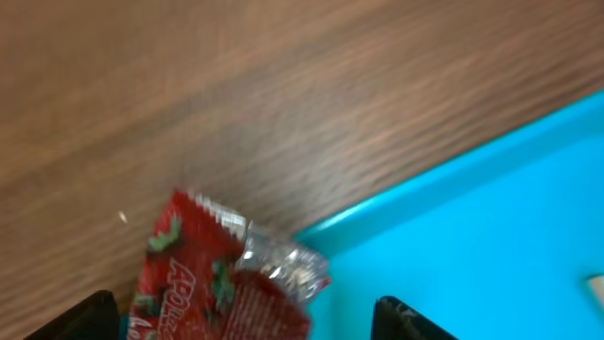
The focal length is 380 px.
To be aimed dead at the red wrapper located at 218,330, I should move in my camera view down.
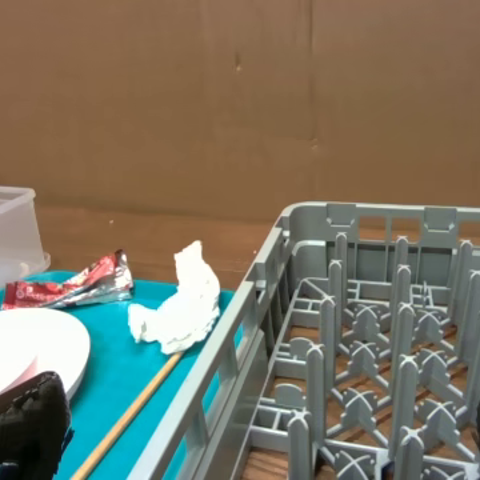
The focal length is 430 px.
To be aimed dead at the chopstick located at 128,418, I should move in my camera view down.
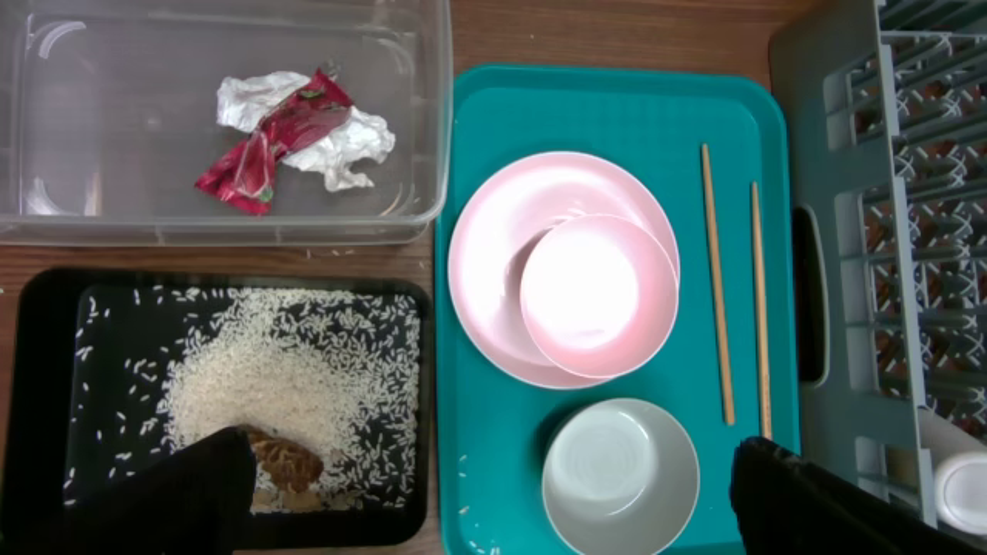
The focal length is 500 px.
To be aimed dead at the grey dish rack located at 879,60, I should move in my camera view up.
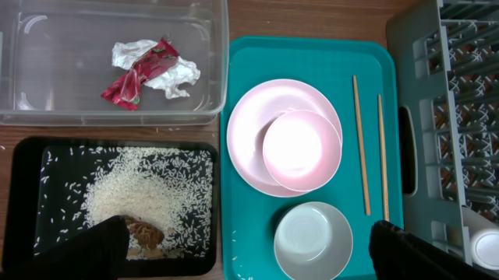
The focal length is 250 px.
To be aimed dead at the red wrapper located at 158,59, I should move in my camera view up.
